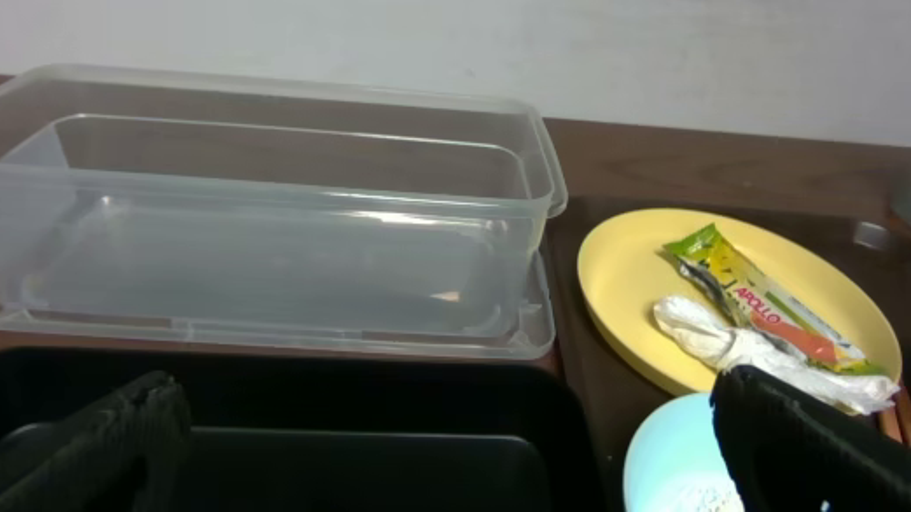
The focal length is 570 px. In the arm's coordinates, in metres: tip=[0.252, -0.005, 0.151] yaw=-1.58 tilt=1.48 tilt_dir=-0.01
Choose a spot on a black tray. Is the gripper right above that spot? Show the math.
Black tray: pixel (331, 434)
Going straight down, the gripper lands: below the image
Gap right in the image ≈ -0.038 m
Gap up in the image ≈ 0.106 m
Image right, in the arm's axes = (cos(yaw), sin(yaw)) = (cos(-1.58), sin(-1.58)) = (-0.009, -1.000)
Image up, in the arm's axes = (-sin(yaw), cos(yaw)) = (1.000, -0.009)
Move = gap right × image right + gap up × image up = -0.038 × (-0.009, -1.000) + 0.106 × (1.000, -0.009) = (0.106, 0.037) m
Target = tip + move = (0.252, -0.005) + (0.106, 0.037) = (0.358, 0.032) m
Length of the move = √(0.106² + 0.037²) = 0.112 m
Lined up (within 0.02 m)? 0.112 ≥ 0.02, so no
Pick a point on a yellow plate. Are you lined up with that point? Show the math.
Yellow plate: pixel (626, 275)
Going straight down, the gripper lands: below the image
Gap right in the image ≈ 0.136 m
Gap up in the image ≈ 0.235 m
Image right, in the arm's axes = (cos(yaw), sin(yaw)) = (cos(-1.58), sin(-1.58)) = (-0.009, -1.000)
Image up, in the arm's axes = (-sin(yaw), cos(yaw)) = (1.000, -0.009)
Move = gap right × image right + gap up × image up = 0.136 × (-0.009, -1.000) + 0.235 × (1.000, -0.009) = (0.234, -0.138) m
Target = tip + move = (0.252, -0.005) + (0.234, -0.138) = (0.486, -0.143) m
Length of the move = √(0.234² + (-0.138)²) = 0.272 m
Lined up (within 0.02 m)? 0.272 ≥ 0.02, so no
